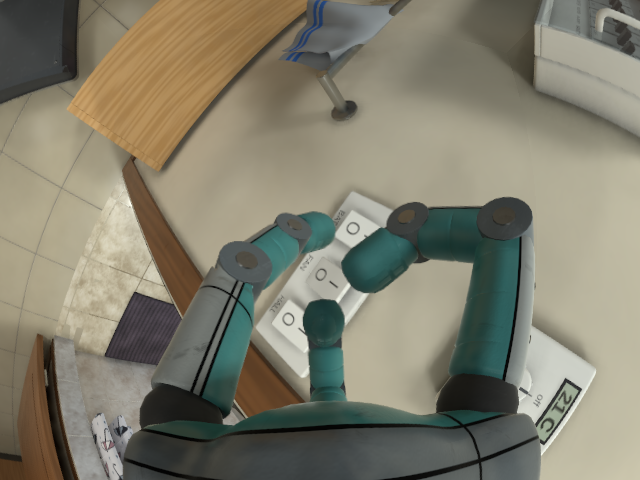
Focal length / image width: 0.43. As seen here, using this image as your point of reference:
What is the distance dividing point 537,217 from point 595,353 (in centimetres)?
14.7

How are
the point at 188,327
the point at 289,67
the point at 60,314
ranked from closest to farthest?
1. the point at 188,327
2. the point at 289,67
3. the point at 60,314

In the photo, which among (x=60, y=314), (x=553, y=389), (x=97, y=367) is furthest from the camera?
(x=97, y=367)

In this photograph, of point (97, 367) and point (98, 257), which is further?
point (97, 367)

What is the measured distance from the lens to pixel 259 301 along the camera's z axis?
341 mm

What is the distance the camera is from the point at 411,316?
0.248 metres

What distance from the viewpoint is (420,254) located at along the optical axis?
92 millimetres

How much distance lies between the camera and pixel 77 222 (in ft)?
2.849

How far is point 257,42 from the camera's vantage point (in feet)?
2.147

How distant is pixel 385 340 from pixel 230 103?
2.139 feet

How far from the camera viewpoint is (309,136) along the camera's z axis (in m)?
0.416

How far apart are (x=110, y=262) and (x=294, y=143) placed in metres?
1.179

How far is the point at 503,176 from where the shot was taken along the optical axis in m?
0.249

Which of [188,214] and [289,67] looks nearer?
[188,214]

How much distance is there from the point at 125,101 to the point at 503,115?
768 mm

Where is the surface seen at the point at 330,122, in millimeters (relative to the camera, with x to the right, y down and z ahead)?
(16, -184, 407)

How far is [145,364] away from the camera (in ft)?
4.640

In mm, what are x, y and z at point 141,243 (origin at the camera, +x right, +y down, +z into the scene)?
(-864, 17, 1146)

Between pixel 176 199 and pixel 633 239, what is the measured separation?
76.7cm

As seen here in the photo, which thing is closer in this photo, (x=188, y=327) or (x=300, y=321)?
(x=188, y=327)

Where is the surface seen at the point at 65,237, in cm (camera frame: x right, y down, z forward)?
(-111.1, -1.1, 84.5)

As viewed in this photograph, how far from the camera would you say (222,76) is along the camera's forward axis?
0.647 meters

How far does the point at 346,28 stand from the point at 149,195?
0.612m
